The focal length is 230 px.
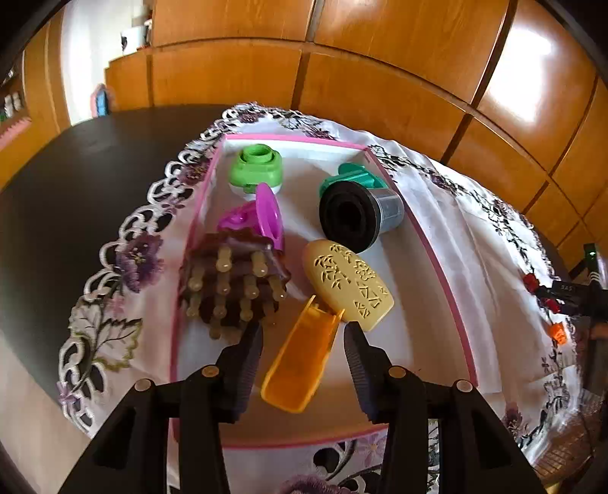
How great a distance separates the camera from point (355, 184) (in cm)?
16.6

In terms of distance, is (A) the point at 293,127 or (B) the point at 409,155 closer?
(A) the point at 293,127

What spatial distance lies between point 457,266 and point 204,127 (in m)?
0.42

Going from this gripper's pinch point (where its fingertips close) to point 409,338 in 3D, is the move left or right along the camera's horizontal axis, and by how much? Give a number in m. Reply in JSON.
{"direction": "right", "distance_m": 0.082}

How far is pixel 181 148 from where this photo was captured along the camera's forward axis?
0.872 feet

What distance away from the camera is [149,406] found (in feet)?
0.17

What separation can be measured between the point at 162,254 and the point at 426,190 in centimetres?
35.2

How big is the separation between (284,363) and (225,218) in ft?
0.35

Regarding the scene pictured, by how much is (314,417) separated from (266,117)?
16.80 inches

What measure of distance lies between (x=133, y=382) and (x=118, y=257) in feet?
0.35

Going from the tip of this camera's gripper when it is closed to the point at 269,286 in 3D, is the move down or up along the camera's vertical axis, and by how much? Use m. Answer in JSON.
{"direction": "up", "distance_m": 0.024}

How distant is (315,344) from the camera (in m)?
0.13

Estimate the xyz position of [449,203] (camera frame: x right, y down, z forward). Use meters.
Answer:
(0.232, -0.097, 0.307)

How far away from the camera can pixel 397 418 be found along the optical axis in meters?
0.05

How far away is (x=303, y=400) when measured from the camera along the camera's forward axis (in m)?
0.11

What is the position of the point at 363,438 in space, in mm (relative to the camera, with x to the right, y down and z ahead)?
(40, 112, 117)

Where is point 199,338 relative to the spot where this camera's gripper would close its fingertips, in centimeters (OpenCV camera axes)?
(-6.5, 1.2, 0.3)

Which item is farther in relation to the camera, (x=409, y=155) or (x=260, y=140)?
(x=409, y=155)

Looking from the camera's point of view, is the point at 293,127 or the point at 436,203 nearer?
the point at 436,203

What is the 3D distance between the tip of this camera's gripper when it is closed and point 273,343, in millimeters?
26

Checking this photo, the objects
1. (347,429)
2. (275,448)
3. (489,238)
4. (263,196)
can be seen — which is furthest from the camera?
(489,238)

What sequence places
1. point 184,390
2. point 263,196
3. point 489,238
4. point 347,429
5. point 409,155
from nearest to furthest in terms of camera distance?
point 184,390 < point 347,429 < point 263,196 < point 489,238 < point 409,155

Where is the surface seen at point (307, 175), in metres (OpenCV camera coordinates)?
(0.006, -0.102, 0.253)

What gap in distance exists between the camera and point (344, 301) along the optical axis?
143mm

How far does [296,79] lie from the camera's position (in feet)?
1.22

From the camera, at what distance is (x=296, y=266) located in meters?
0.18

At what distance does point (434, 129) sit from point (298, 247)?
1.566ft
